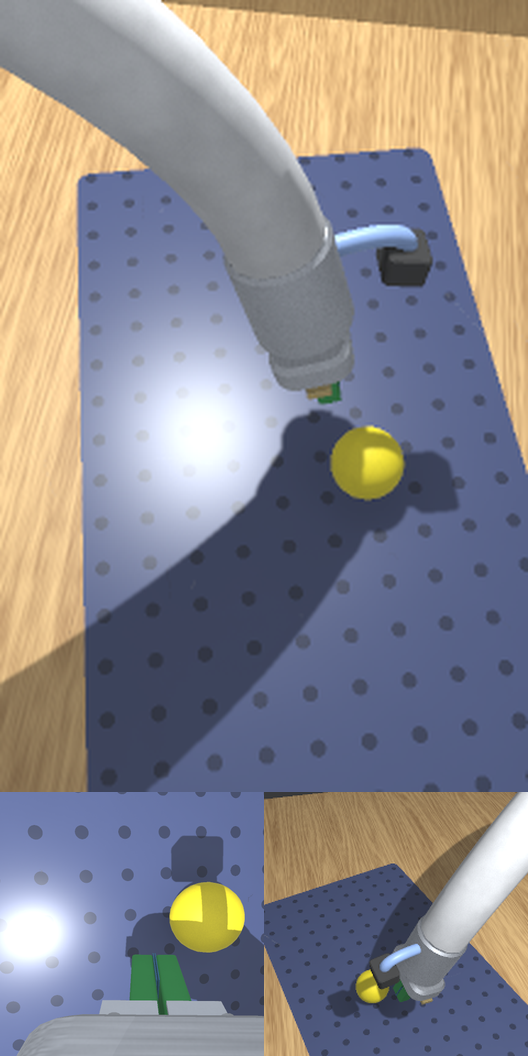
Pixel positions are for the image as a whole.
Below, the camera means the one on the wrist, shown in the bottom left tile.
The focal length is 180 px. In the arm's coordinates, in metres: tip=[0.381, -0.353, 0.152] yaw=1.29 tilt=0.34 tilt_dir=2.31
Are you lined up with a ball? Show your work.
Ball: pixel (206, 916)
Spot straight below the gripper: (137, 945)
Gap right in the image ≈ 0.037 m
Gap up in the image ≈ 0.030 m
Image right, in the arm's axes = (cos(yaw), sin(yaw)) = (cos(1.29), sin(1.29)) = (0.277, 0.961)
Image up, in the arm's axes = (-sin(yaw), cos(yaw)) = (-0.961, 0.277)
Move = gap right * image right + gap up * image up = 0.037 * (0.277, 0.961) + 0.030 * (-0.961, 0.277) = (-0.019, 0.044) m
Target = tip + move = (0.381, -0.353) + (-0.019, 0.044) = (0.362, -0.309) m
Length of the move = sqrt((-0.019)^2 + 0.044^2) = 0.048 m
Lined up (within 0.02 m)? 0.048 >= 0.02, so no
